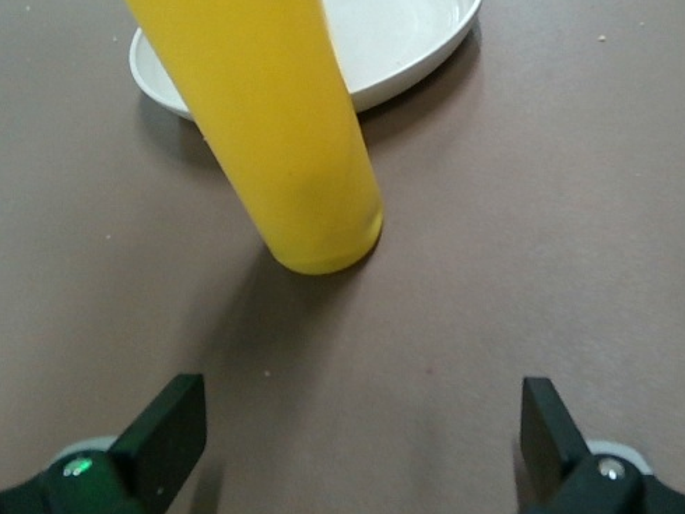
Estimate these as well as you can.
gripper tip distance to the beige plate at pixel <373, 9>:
9 in.
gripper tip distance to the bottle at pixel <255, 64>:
4 in.
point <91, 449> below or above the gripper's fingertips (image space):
Below.
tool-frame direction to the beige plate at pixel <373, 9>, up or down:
Up.
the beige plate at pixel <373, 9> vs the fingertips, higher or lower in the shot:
Higher.
